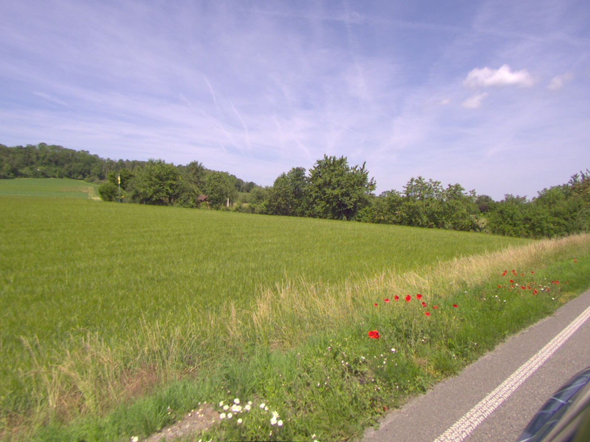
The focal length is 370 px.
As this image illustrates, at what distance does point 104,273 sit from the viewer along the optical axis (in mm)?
10875

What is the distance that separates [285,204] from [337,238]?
98.2ft

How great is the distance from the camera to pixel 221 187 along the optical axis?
183ft

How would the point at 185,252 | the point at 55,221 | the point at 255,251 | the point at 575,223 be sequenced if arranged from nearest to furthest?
the point at 185,252 < the point at 255,251 < the point at 55,221 < the point at 575,223

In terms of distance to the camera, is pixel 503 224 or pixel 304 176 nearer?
pixel 503 224

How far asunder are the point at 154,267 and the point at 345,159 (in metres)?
43.0

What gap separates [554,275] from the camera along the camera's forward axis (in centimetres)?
929

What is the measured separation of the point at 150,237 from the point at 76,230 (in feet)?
17.8

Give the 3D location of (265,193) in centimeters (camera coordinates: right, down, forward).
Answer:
(-464, -425, 5758)

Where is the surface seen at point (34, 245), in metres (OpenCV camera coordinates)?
(-11.11, 1.02, 14.85)

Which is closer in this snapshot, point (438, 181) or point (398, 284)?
point (398, 284)

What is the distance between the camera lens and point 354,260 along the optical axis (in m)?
16.0

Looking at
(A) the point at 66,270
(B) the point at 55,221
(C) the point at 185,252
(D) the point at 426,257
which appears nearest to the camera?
(A) the point at 66,270

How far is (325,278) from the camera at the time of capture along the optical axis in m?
11.7

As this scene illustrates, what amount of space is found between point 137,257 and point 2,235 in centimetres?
864

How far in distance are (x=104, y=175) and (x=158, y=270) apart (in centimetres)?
7088

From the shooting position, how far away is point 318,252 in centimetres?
1757

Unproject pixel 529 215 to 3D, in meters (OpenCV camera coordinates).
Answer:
(27.85, -0.69, 45.92)

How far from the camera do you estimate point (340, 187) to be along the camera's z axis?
166 feet

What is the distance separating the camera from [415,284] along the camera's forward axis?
36.6 ft

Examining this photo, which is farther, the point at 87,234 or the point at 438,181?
the point at 438,181

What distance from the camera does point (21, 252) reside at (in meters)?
13.3

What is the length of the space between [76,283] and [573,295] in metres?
11.7
